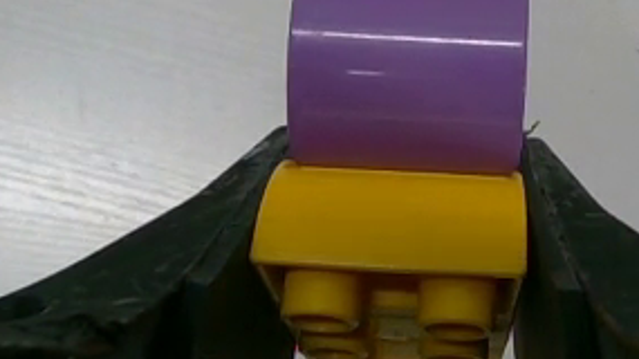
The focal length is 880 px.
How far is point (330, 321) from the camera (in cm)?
11.3
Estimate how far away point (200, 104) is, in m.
0.383
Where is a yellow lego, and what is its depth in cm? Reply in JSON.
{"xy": [393, 270], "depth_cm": 10.7}
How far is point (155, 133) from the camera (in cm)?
37.6
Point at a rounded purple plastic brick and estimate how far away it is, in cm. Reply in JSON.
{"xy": [409, 39], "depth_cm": 11.5}
